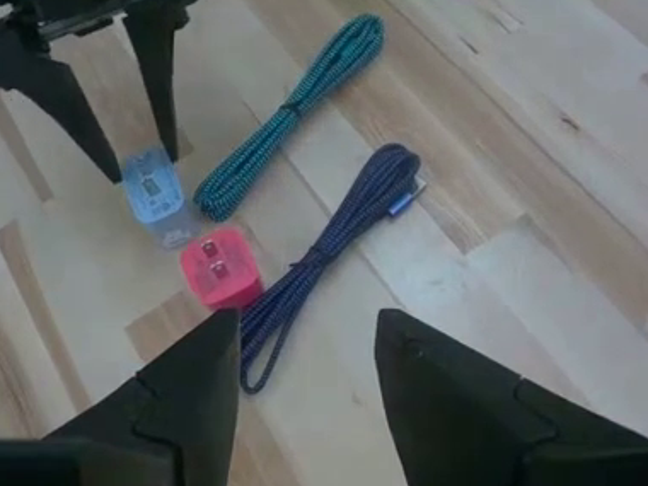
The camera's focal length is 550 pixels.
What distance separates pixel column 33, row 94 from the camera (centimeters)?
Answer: 24.9 centimeters.
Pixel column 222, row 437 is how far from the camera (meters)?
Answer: 0.081 meters.
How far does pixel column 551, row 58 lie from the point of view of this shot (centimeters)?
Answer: 35.7 centimeters.
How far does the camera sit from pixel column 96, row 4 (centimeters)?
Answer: 24.1 centimeters.
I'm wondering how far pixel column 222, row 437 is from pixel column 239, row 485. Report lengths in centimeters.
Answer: 21.3 centimeters.
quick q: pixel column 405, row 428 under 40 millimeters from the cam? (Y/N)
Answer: N.
